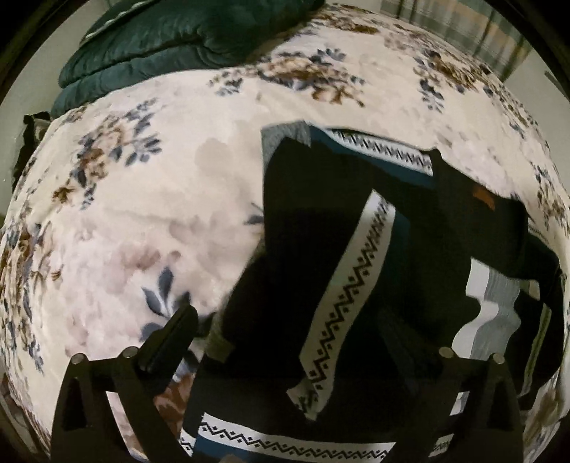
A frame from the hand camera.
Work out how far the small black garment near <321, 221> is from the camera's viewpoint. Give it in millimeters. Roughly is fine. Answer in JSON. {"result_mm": 162}
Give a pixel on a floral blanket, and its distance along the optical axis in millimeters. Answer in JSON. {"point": [160, 199], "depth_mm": 184}
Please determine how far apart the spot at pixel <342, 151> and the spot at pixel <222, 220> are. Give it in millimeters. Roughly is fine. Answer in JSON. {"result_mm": 126}
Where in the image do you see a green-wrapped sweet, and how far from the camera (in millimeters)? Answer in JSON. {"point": null, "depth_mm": null}
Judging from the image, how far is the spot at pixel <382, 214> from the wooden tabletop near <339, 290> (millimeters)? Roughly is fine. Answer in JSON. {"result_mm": null}
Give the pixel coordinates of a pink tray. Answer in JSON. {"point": null}
